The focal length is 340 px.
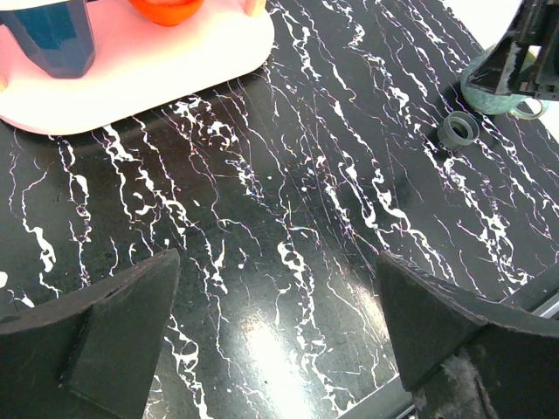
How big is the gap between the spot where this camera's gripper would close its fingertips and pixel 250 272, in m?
0.261

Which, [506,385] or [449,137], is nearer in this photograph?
[506,385]

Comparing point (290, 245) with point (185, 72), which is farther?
point (185, 72)

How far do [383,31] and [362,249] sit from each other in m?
0.428

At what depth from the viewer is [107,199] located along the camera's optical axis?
1.300ft

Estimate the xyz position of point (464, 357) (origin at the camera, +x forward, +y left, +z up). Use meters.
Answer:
(0.079, -0.043, -0.034)

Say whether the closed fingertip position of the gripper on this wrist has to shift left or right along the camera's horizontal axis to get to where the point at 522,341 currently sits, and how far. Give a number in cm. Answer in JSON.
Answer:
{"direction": "right", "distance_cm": 4.5}

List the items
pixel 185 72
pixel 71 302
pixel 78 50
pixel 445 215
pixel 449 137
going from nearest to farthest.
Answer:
pixel 71 302 → pixel 78 50 → pixel 185 72 → pixel 445 215 → pixel 449 137

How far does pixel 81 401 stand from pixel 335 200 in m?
0.412

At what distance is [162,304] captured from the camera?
0.421ft

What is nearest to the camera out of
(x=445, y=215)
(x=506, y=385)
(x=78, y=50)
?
(x=506, y=385)

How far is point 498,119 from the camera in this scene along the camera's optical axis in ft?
1.988

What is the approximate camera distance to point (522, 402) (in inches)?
2.48

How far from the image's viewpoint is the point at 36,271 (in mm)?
352

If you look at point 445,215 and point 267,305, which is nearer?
point 267,305

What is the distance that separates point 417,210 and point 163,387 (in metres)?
0.393

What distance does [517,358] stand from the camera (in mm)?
61

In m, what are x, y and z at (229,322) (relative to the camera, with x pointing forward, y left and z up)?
(0.378, 0.057, -0.122)

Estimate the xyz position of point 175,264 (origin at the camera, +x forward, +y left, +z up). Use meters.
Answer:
(0.145, 0.045, -0.022)

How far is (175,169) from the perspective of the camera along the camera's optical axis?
0.429 metres

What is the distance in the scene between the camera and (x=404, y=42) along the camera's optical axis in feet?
2.048

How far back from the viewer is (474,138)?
540 millimetres

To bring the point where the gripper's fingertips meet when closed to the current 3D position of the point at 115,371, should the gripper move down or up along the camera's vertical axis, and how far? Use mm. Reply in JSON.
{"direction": "down", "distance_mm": 25}

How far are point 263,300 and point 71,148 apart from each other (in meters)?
0.295

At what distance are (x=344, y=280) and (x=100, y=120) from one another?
1.177ft

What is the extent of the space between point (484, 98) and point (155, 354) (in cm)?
63.0

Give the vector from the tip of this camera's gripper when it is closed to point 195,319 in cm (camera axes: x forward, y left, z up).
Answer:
(22.2, 9.1, -9.7)
